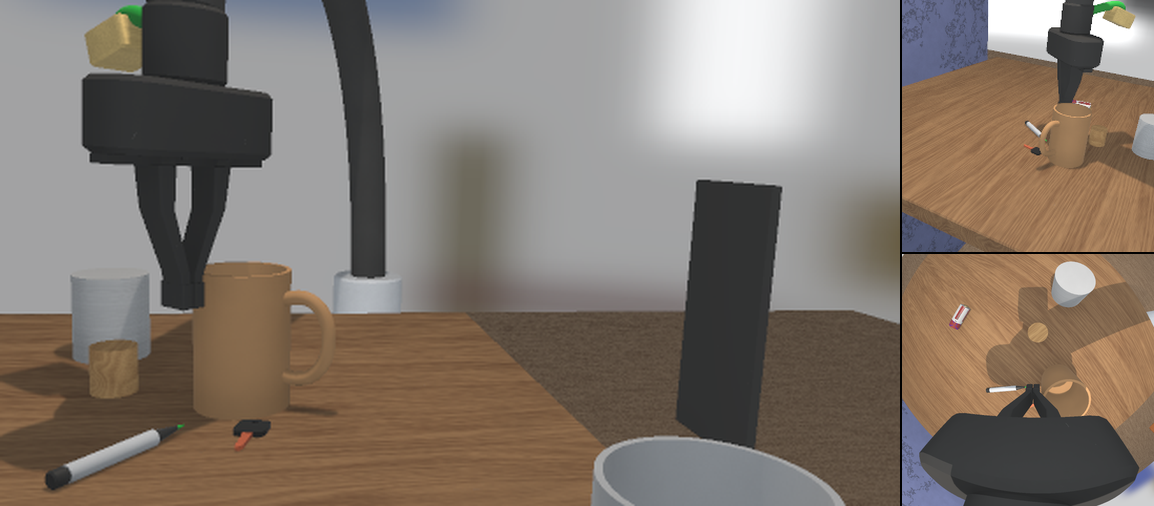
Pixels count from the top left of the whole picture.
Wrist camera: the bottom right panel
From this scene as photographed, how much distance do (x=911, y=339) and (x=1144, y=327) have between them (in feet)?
2.144

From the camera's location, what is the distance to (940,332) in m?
0.235

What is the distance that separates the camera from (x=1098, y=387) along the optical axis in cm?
23.6

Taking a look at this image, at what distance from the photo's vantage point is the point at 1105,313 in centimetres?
18.7

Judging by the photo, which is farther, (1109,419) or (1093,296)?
(1109,419)

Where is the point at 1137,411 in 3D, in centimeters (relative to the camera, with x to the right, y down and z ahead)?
(156.4, 46.2, 121.1)

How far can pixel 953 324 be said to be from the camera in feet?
0.668

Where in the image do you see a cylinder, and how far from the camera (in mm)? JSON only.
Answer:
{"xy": [1037, 332], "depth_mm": 186}

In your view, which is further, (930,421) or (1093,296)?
(930,421)

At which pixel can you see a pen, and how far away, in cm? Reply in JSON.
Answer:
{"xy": [1004, 389], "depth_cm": 24.9}

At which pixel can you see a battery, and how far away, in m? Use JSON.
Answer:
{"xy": [959, 316], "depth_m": 0.199}

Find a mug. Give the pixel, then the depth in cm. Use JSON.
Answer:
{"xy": [1065, 392], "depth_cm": 24.4}

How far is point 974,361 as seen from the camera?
24.9cm

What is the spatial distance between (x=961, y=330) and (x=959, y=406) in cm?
19.3

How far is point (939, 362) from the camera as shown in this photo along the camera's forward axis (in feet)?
0.853

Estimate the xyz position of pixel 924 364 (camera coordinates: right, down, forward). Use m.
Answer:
(-0.302, -0.043, 0.269)

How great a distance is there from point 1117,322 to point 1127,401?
0.653 feet

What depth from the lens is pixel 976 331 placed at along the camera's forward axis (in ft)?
0.749

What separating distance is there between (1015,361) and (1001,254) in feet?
0.837

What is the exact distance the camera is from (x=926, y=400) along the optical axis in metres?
0.309

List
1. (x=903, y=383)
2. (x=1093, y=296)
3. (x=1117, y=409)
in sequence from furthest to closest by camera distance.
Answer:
(x=903, y=383)
(x=1117, y=409)
(x=1093, y=296)
